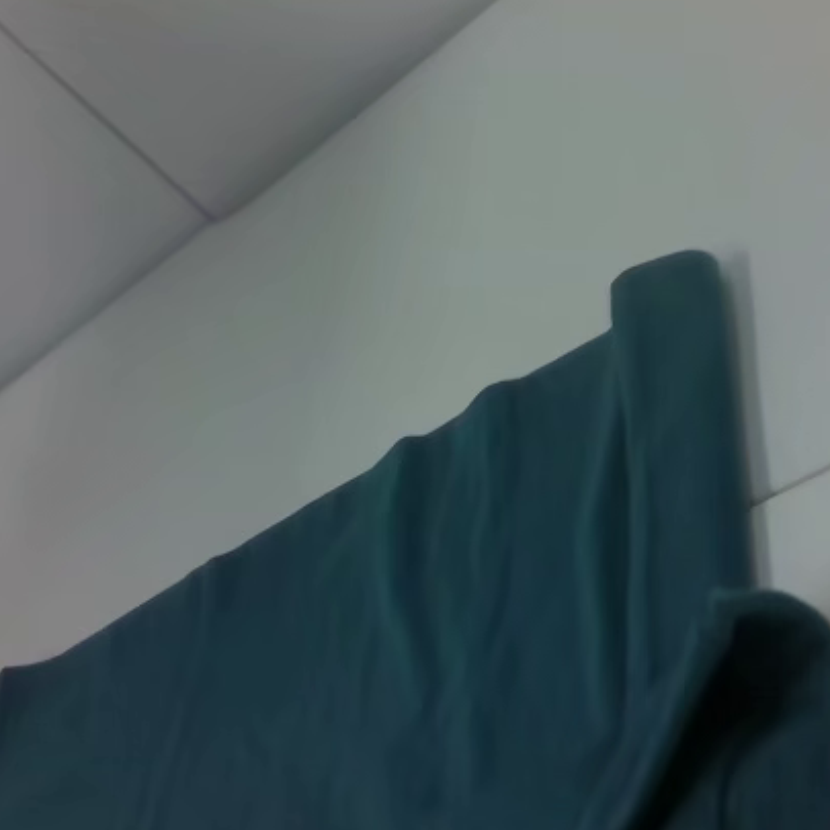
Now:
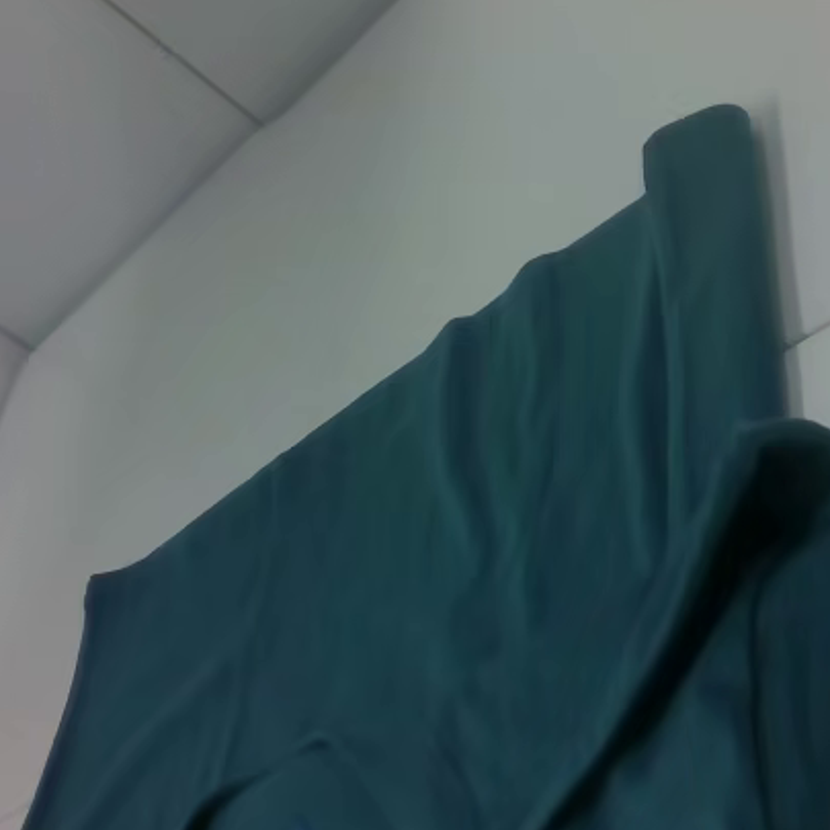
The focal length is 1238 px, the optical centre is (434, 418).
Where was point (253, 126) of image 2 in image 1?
[206, 220]
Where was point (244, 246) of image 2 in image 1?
[190, 339]
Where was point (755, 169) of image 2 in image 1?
[725, 317]
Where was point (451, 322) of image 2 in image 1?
[403, 440]
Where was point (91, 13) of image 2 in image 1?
[51, 94]
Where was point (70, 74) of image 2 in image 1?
[24, 152]
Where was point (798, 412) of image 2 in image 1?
[767, 576]
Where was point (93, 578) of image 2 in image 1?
[4, 671]
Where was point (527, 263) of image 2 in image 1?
[486, 388]
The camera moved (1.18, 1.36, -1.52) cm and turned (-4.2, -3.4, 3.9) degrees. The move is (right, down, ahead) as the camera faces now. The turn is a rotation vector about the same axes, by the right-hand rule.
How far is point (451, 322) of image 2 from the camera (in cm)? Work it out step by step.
Same point in image 1: (403, 440)
Lens distortion: small
Without the rotation = (403, 440) rotated by (4.2, 3.4, -3.9) degrees = (475, 349)
Parallax in y = 349 − 322 = 27 px
Pixels from centre = 349 − 418 = -69 px
Depth = (focal length × move down − pixels from centre × move ahead) / parallax = (1238 × 1.36 − (-69) × (-1.52)) / 27 = (1683.68 − 104.88) / 27 = 1578.8 / 27 = 58.5 cm
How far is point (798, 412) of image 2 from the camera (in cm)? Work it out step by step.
Same point in image 1: (767, 576)
Lens distortion: small
Without the rotation = (767, 576) rotated by (4.2, 3.4, -3.9) degrees = (852, 461)
Parallax in x = 852 − 798 = 54 px
Pixels from centre = 852 − 434 = 418 px
Depth = (focal length × move right − pixels from centre × move ahead) / parallax = (1238 × 1.18 − 418 × (-1.52)) / 54 = (1460.84 − (-635.36)) / 54 = 2096.2 / 54 = 38.8 cm
